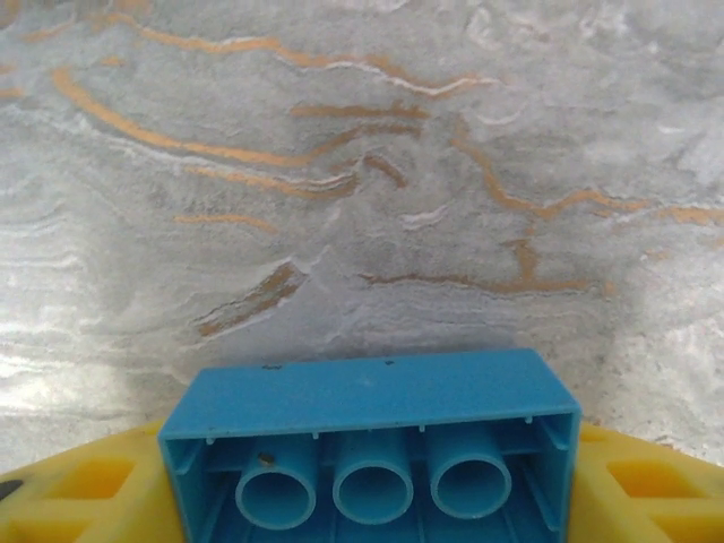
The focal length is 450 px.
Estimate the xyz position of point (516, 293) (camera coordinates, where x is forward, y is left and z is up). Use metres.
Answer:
(0.085, -0.028, -0.004)

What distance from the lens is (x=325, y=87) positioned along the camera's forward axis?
73 mm

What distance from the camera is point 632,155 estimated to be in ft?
0.252

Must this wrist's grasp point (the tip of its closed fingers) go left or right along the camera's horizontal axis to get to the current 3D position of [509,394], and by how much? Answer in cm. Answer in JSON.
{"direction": "right", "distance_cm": 2.2}

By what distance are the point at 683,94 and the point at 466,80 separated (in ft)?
0.120

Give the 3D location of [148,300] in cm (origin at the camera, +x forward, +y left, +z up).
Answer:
(8.5, 4.2, -0.5)

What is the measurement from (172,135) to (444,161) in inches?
1.84

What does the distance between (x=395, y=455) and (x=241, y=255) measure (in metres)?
0.044

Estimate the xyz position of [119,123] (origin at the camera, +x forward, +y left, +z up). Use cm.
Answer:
(7.5, 4.2, 2.5)

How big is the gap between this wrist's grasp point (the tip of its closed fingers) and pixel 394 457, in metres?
0.023

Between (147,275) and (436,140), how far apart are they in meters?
0.058

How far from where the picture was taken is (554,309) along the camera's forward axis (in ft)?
0.281

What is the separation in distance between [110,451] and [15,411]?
0.123 feet

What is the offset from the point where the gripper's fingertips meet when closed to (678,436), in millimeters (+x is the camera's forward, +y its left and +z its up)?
(2, -66, 0)

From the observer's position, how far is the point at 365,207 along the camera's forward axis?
0.079 m

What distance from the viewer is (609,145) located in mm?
76

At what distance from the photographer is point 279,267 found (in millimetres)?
83

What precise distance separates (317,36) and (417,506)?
0.083 m

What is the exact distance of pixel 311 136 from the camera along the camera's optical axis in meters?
0.076

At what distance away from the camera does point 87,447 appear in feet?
0.240

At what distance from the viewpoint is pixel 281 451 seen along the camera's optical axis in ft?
0.234
